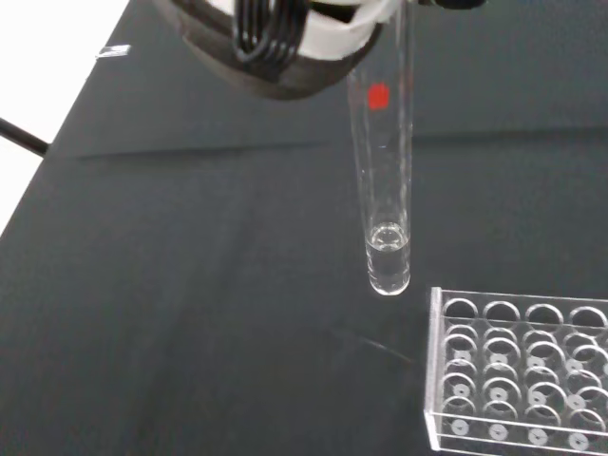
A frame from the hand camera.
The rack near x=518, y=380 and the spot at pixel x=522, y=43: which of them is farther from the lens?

spot at pixel x=522, y=43

